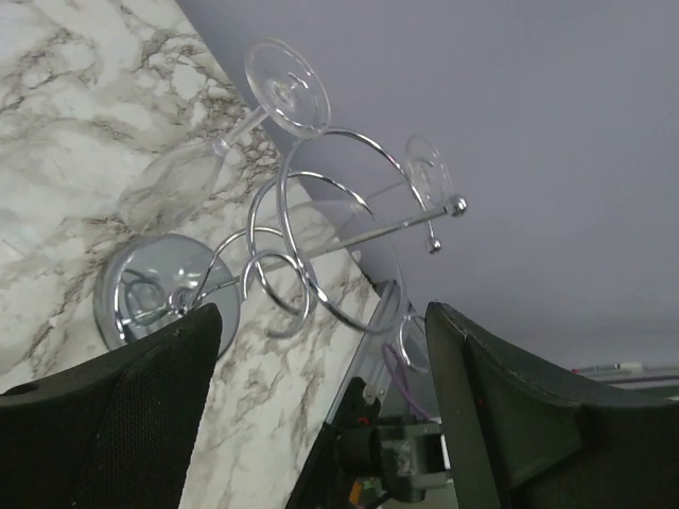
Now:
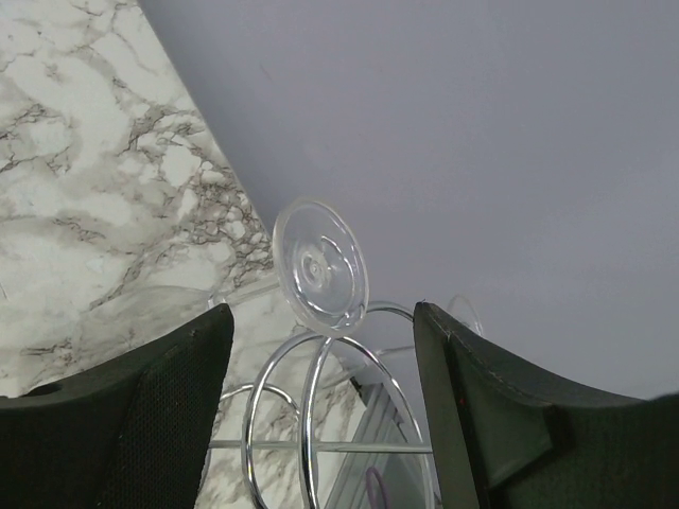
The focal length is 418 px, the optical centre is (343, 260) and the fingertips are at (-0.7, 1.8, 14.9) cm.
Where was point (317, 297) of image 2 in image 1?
[292, 115]
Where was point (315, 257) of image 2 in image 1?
[282, 85]
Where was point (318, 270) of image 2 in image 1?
[287, 94]
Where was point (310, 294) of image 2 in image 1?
[286, 112]
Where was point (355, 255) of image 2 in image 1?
[312, 78]
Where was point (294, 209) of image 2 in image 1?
[256, 48]
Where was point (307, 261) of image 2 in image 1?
[276, 89]
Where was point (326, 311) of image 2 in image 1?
[301, 124]
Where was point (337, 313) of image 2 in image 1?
[308, 125]
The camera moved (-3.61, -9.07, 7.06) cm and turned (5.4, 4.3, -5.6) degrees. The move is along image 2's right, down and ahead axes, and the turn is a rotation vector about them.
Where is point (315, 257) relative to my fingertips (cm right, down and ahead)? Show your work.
In image 1: (282, 85)
Lens distortion: small
With the camera's turn undone = (282, 85) rotated by (-5.4, -4.3, 5.6) degrees = (267, 121)
Shift in y = 121 − 257 = -136 px
Pixels from centre = 121 − 260 = -139 px
Depth = (focal length × move down − pixels from centre × move ahead) / shift = (418 × (-9.07) − (-139) × 7.06) / (-136) = (-3791.26 − (-981.34)) / (-136) = -2809.92 / (-136) = 20.7 cm
Right of the camera = (x − centre x) × depth / focal length = (315 − 343) × 20.7 / 418 = -1.4 cm
Down from the camera = (y − centre y) × depth / focal length = (257 − 260) × 20.7 / 418 = -0.1 cm
From the fingertips = (right, down, depth) − fingertips = (-1.4, -0.1, 20.7) − (-0.7, 1.8, 14.9) = (-0.7, -1.9, 5.8) cm
Would the fingertips close on that exact spot? no
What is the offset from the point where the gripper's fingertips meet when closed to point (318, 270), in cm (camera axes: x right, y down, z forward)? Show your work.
In image 1: (287, 94)
Lens distortion: small
With the camera's turn undone = (287, 94) rotated by (-5.4, -4.3, 5.6) degrees = (271, 130)
Shift in y = 130 − 270 = -140 px
Pixels from centre = 130 − 260 = -130 px
Depth = (focal length × move down − pixels from centre × move ahead) / shift = (418 × (-9.07) − (-130) × 7.06) / (-140) = (-3791.26 − (-917.8)) / (-140) = -2873.46 / (-140) = 20.5 cm
Right of the camera = (x − centre x) × depth / focal length = (318 − 343) × 20.5 / 418 = -1.2 cm
Down from the camera = (y − centre y) × depth / focal length = (270 − 260) × 20.5 / 418 = 0.5 cm
From the fingertips = (right, down, depth) − fingertips = (-1.2, 0.5, 20.5) − (-0.7, 1.8, 14.9) = (-0.5, -1.3, 5.6) cm
Would the fingertips close on that exact spot? no
